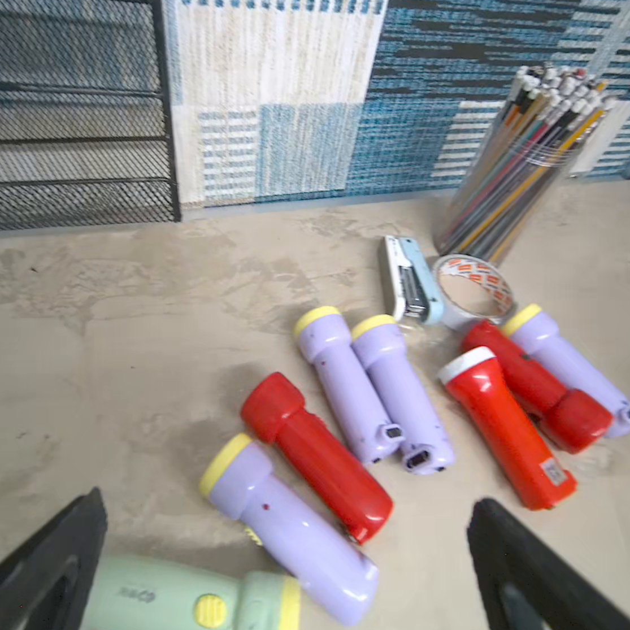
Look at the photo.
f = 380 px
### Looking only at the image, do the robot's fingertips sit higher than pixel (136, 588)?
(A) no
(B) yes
B

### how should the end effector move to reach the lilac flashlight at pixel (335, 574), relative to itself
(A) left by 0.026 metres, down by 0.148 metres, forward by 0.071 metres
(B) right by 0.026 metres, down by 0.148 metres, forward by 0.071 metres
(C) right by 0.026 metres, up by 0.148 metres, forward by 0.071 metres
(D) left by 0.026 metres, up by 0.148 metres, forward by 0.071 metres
B

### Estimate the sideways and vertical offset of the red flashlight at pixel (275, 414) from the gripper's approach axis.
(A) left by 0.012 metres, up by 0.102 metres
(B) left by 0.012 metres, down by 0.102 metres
B

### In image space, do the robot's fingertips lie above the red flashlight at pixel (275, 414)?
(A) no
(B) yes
A

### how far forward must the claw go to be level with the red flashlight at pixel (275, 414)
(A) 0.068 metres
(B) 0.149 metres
B

